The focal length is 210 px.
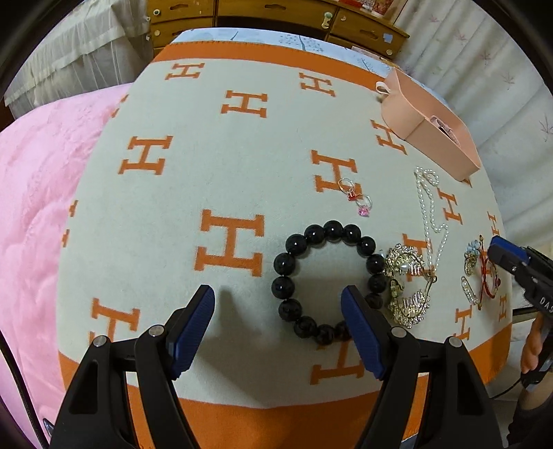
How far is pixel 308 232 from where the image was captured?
0.146m

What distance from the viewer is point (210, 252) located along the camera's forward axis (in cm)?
14.0

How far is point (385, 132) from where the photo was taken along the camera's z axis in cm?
21.6

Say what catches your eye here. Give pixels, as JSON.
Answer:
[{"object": "red cord bracelet", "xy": [487, 280]}]

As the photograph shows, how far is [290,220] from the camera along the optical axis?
156mm

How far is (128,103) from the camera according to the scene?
16.7 centimetres

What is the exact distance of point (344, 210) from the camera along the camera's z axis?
0.551 feet

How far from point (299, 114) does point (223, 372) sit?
0.238 m

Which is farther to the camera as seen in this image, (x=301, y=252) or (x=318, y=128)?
(x=318, y=128)

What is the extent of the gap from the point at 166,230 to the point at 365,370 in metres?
0.186

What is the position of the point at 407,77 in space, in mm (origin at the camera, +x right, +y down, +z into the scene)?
(211, -251, 220)

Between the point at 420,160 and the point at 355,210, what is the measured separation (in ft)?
0.490

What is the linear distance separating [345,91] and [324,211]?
0.640 ft

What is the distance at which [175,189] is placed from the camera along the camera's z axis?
0.486ft

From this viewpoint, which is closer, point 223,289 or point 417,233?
point 223,289

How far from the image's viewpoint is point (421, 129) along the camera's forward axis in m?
0.191

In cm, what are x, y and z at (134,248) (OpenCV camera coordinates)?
(-10.3, 1.0, 13.0)

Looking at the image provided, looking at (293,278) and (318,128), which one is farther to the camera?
(318,128)
